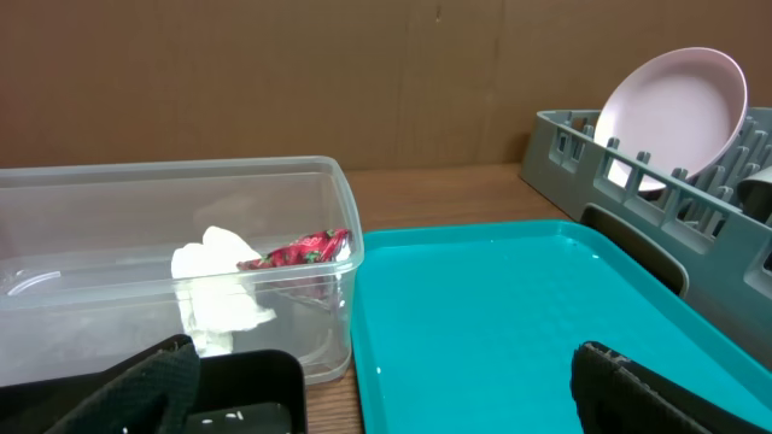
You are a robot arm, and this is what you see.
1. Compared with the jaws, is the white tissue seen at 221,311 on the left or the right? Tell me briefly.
Left, I think.
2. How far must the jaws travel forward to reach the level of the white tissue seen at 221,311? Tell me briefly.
4.6 in from the fingertips.
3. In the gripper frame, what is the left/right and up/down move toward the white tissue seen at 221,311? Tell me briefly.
Move the gripper 3.9 in left and 3.2 in down.
